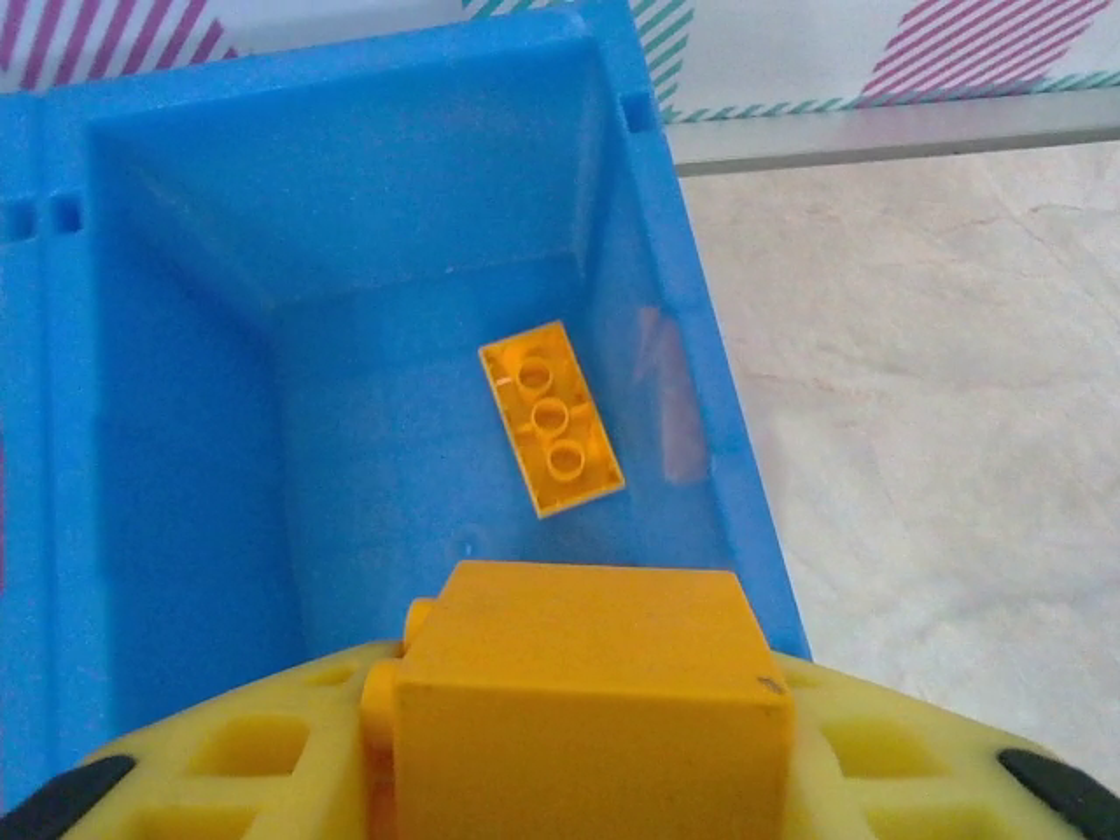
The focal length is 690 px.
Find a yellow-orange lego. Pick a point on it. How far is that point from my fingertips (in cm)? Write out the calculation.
Where the fingertips would meet: pixel (562, 681), depth ≈ 9.3 cm
Yellow-orange lego: pixel (553, 424), depth ≈ 24.1 cm
Ahead = object depth − fingertip depth = 24.1 − 9.3 = 14.8 cm
Right of the fingertips ≈ -0.1 cm
Down from the fingertips ≈ -3.4 cm
Distance = √(ahead² + right² + down²) = √(14.8² + (-0.1)² + (-3.4)²) = 15.2 cm
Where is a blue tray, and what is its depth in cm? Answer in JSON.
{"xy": [266, 258], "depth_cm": 23.9}
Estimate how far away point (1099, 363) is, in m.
0.275
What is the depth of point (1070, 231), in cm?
28.9
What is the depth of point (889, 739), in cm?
7.0
